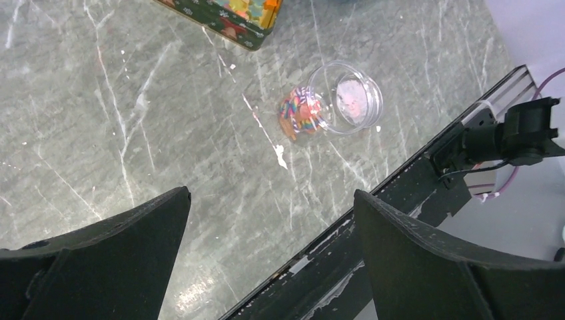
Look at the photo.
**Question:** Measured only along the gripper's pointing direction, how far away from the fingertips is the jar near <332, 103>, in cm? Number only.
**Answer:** 25.8

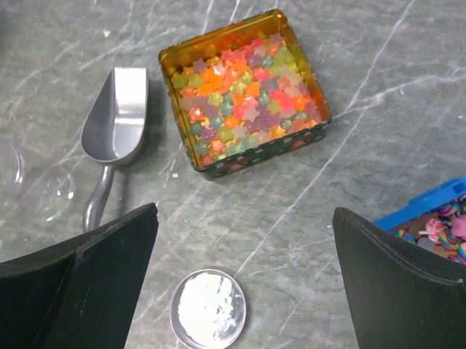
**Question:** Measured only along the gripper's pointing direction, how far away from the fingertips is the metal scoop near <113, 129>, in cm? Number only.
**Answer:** 24.3

